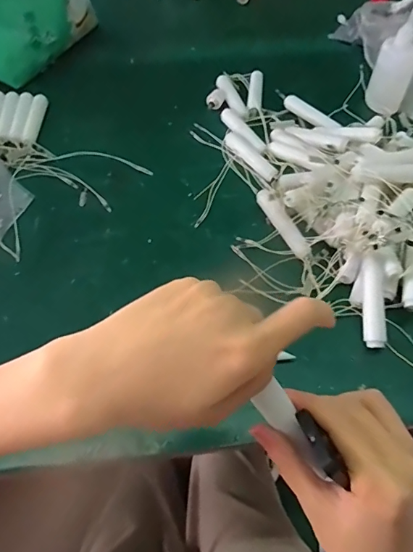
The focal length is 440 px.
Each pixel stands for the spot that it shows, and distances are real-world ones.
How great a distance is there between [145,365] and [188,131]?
0.443m

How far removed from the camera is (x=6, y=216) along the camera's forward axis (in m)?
0.494

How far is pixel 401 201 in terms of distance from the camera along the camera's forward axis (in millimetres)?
439

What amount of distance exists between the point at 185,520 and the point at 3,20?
71.6cm

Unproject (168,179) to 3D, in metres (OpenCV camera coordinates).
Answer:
(-0.047, -0.119, 0.534)

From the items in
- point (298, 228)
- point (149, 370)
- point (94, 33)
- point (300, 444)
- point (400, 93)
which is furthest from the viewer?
point (94, 33)

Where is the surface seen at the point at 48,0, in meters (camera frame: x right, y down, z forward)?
(-0.212, -0.370, 0.576)

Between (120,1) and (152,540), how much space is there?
37.42 inches

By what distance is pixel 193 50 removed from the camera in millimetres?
691

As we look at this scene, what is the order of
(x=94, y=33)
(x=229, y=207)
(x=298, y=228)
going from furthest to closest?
(x=94, y=33) → (x=229, y=207) → (x=298, y=228)

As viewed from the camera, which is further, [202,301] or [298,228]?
[298,228]

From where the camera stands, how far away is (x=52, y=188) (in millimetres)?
530

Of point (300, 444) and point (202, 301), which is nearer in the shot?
point (202, 301)

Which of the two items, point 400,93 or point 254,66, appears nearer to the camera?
point 400,93

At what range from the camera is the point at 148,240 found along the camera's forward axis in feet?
1.598

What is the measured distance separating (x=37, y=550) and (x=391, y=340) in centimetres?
56.9

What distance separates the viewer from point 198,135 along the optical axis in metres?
0.575

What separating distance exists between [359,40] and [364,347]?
51.2 cm

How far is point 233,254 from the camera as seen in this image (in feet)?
1.538

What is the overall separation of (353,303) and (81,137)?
16.21 inches

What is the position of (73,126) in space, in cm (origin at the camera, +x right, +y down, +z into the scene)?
(-18.4, -20.7, 60.0)

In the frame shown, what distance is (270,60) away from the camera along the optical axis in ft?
2.131

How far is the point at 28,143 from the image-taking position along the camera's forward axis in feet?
1.844
